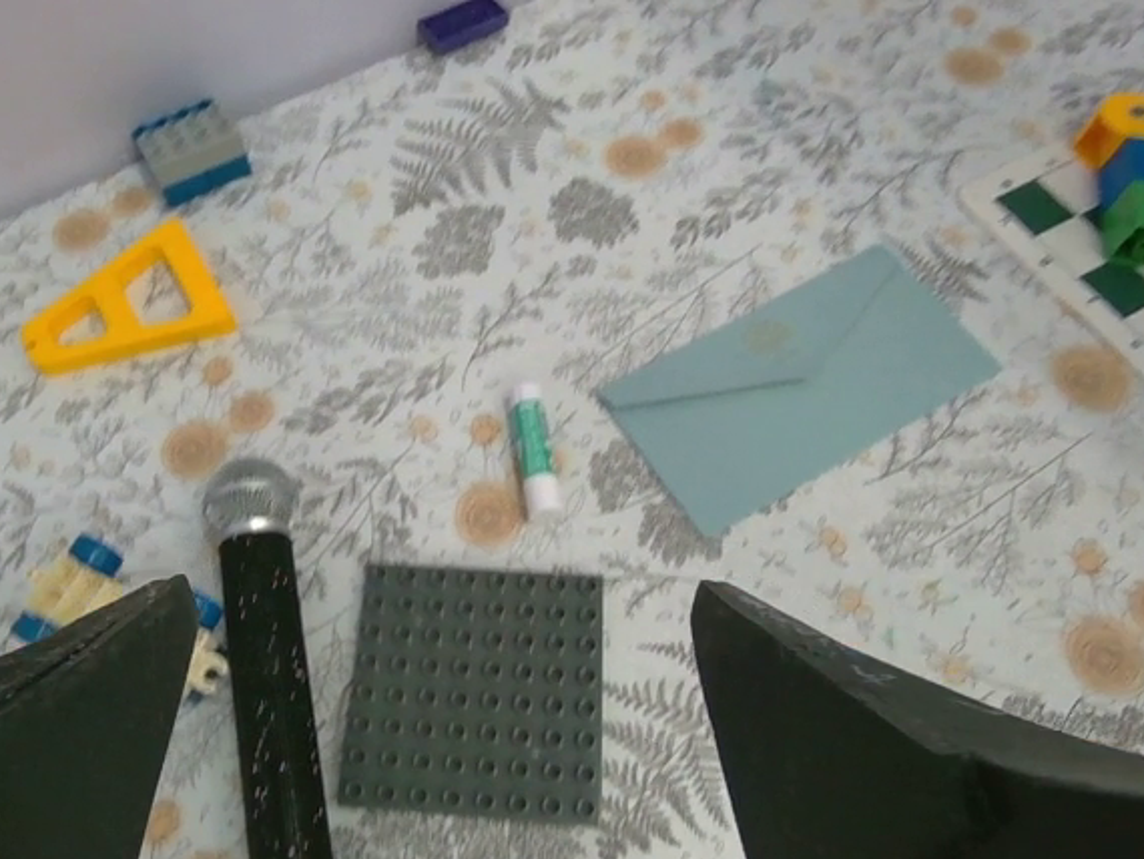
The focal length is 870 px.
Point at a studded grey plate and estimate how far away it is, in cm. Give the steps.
Pixel: (476, 691)
Endpoints: (351, 686), (601, 700)
Size in the image = √((601 - 351)² + (700 - 686)²) = 250 px
Physical size ≈ 12.7 cm
Depth = focal length · physical size / size in the image = 870 · 12.7 / 250 = 44.2 cm
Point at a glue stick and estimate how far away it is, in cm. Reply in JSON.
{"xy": [540, 486], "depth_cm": 48.0}
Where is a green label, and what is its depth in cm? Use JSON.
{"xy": [528, 430], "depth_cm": 49.6}
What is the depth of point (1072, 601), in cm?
45.2
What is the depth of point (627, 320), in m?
0.54
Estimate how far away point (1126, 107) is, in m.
0.55
